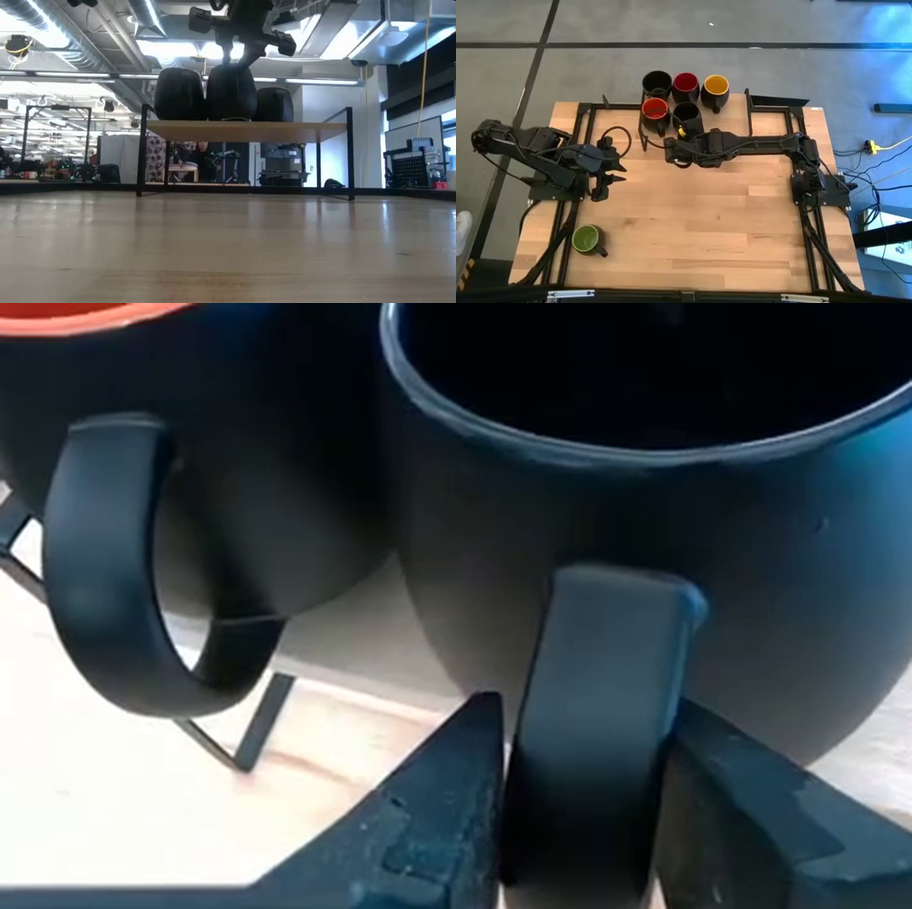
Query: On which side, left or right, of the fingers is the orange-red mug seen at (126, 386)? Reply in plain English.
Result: Pretty sure it's left.
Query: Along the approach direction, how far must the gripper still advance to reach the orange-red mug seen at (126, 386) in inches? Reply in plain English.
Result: Looks like 1.2 inches.
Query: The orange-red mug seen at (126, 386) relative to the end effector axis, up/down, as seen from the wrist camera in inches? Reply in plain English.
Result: Looks like 1.8 inches up.
